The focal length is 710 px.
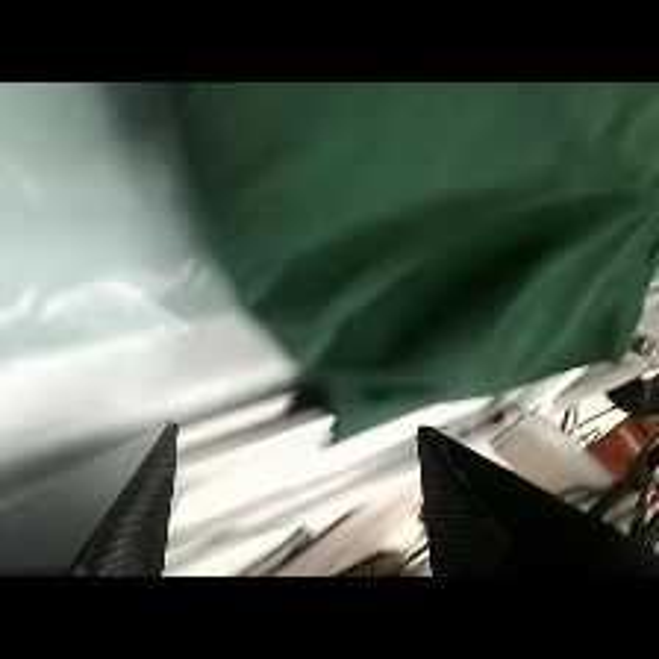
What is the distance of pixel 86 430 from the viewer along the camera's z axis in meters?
0.21

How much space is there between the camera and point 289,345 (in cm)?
23.0

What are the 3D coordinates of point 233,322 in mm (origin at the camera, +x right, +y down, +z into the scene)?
(-21, -5, 201)

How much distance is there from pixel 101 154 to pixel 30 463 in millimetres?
115

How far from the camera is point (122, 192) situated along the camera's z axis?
13.9cm

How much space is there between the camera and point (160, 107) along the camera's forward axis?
12.7 centimetres

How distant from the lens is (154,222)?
0.15 metres

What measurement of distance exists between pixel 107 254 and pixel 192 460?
13.3cm

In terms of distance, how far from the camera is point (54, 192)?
131 millimetres

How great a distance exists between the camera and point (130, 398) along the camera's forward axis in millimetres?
208

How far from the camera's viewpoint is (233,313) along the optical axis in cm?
19.7

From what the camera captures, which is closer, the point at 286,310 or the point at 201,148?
the point at 201,148

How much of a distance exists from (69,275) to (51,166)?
3.1 centimetres

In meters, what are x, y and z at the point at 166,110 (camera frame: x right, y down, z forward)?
(-0.025, -0.042, 0.128)

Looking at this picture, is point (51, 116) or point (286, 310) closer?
point (51, 116)

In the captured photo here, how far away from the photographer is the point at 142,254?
15.7 cm

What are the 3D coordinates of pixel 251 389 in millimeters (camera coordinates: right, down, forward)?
(-19, 17, 244)

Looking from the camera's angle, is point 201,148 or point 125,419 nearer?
point 201,148

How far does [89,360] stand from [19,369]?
0.059ft
